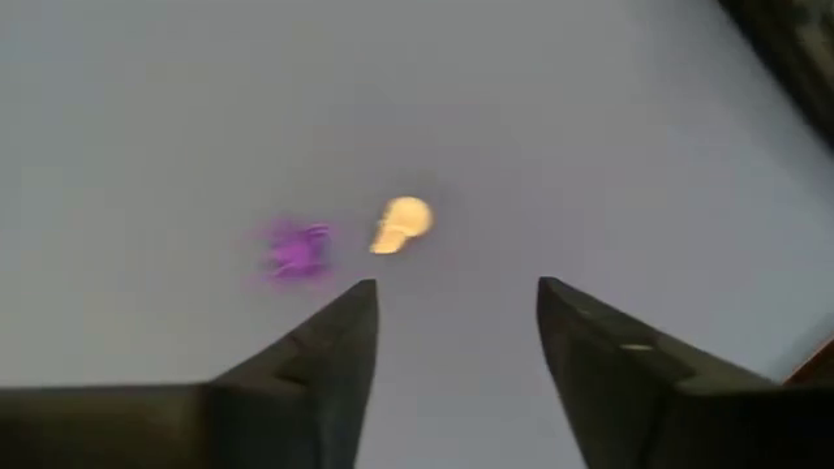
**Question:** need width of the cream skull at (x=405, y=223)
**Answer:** 0.7 inches

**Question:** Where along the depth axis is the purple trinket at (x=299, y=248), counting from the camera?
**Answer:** 6.3 inches

